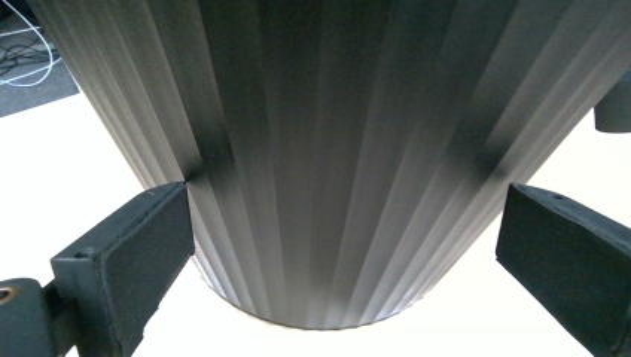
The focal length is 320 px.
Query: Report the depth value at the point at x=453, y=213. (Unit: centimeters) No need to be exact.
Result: 9
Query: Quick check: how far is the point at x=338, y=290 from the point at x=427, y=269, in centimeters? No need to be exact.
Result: 4
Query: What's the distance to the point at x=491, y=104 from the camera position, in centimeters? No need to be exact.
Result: 6
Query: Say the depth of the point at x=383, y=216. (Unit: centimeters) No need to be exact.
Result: 9
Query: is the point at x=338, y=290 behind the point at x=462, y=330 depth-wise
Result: no
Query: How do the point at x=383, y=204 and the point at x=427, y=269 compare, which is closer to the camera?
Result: point at x=383, y=204
